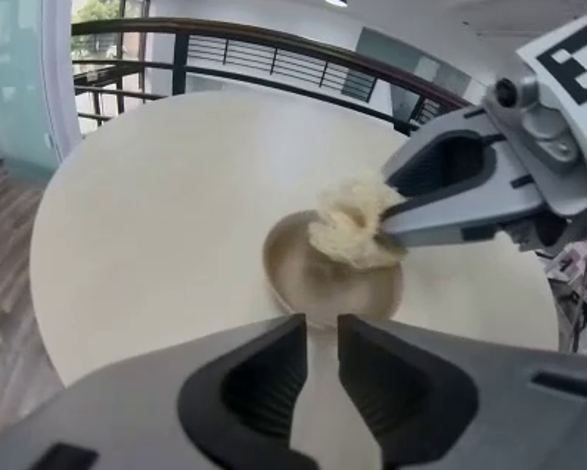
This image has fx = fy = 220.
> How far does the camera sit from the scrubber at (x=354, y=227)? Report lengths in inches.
approximately 5.1 in
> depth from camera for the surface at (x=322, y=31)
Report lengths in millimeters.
approximately 4451 mm
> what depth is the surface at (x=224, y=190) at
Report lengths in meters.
approximately 0.283 m
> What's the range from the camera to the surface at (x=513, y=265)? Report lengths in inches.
approximately 11.2 in
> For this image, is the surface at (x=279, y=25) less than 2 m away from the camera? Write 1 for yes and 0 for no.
0
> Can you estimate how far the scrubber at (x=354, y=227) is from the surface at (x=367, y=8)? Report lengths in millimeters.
approximately 6957 mm
